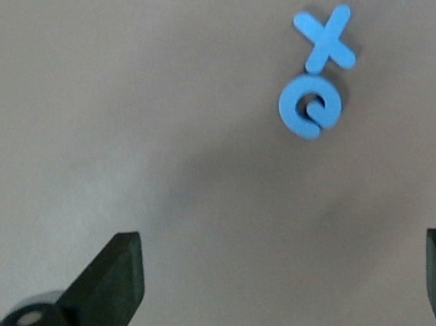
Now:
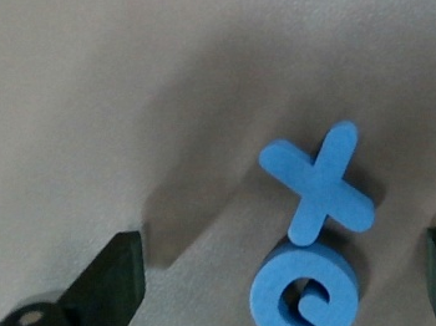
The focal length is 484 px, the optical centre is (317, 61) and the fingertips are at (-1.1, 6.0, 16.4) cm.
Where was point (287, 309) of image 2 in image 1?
[300, 110]
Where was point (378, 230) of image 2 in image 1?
[357, 74]
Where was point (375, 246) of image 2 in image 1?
[354, 82]
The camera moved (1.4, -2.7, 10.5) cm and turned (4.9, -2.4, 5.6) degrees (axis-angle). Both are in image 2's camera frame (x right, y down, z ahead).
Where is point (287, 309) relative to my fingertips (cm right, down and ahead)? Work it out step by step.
Match in image 1: (300, 110)
Lens distortion: small
Corrected for the turn = (300, 110) rotated by (-4.9, 2.4, -5.6) degrees = (327, 153)
Disparity in y = 153 − 309 = -156 px
Pixels from centre = 153 − 61 = 92 px
Depth = (focal length × move down − pixels from centre × move ahead) ÷ disparity = (484 × (-2.7) − 92 × 10.5) ÷ (-156) = (-1306.8 − 966) ÷ (-156) = -2272.8 ÷ (-156) = 14.6 cm
Right of the camera = (x − centre x) × depth ÷ focal length = (287 − 317) × 14.6 ÷ 484 = -0.9 cm
Down from the camera = (y − centre y) × depth ÷ focal length = (309 − 61) × 14.6 ÷ 484 = 7.5 cm
Offset = (right, down, depth) − fingertips = (-0.9, 7.5, 14.6) − (-1.1, 6.0, 16.4) = (0.2, 1.5, -1.8) cm
Between the fingers? maybe
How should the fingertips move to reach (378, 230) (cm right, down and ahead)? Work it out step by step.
Match in image 1: (357, 74)
Lens distortion: small
Corrected for the turn = (357, 74) rotated by (-4.9, 2.4, -5.6) degrees = (381, 111)
Disparity in y = 111 − 230 = -119 px
Pixels from centre = 111 − 61 = 50 px
Depth = (focal length × move down − pixels from centre × move ahead) ÷ disparity = (484 × (-2.7) − 50 × 10.5) ÷ (-119) = (-1306.8 − 525) ÷ (-119) = -1831.8 ÷ (-119) = 15.4 cm
Right of the camera = (x − centre x) × depth ÷ focal length = (378 − 317) × 15.4 ÷ 484 = 1.9 cm
Down from the camera = (y − centre y) × depth ÷ focal length = (230 − 61) × 15.4 ÷ 484 = 5.4 cm
Offset = (right, down, depth) − fingertips = (1.9, 5.4, 15.4) − (-1.1, 6.0, 16.4) = (3.0, -0.6, -1.0) cm
Between the fingers? maybe
